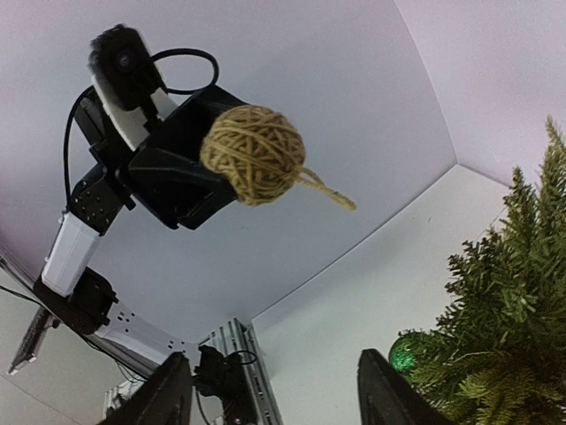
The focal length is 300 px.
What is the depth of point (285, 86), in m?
0.557
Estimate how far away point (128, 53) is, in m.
0.157
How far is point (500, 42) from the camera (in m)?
0.375
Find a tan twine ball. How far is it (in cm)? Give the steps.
Location: (252, 145)
Edges: (246, 203), (303, 146)
Size in pixels = sqrt((303 - 246)^2 + (203 - 146)^2) = 81 px
Physical size: about 4.1 cm
Distance from the camera = focal length * physical size / size in pixels = 300 * 4.1 / 81 = 15.2 cm
